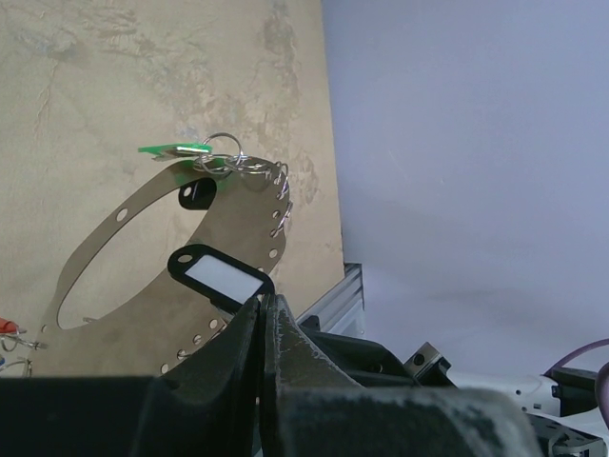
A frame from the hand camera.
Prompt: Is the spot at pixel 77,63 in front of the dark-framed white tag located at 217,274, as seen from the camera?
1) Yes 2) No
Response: 2

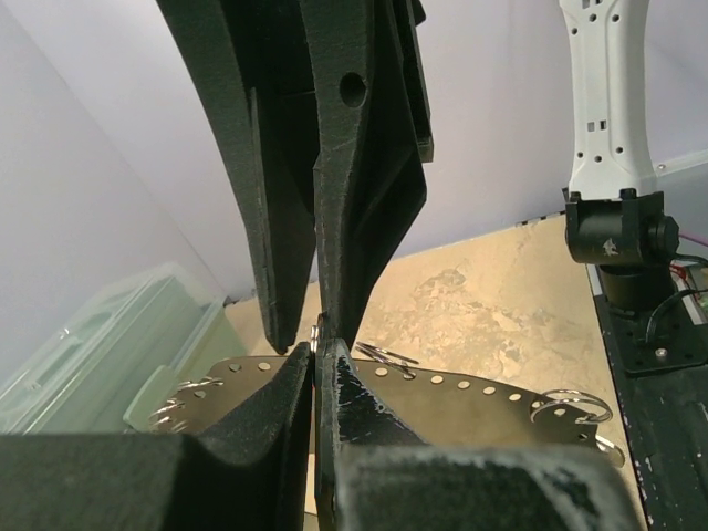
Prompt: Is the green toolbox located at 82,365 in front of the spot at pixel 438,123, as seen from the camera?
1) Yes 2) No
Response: 1

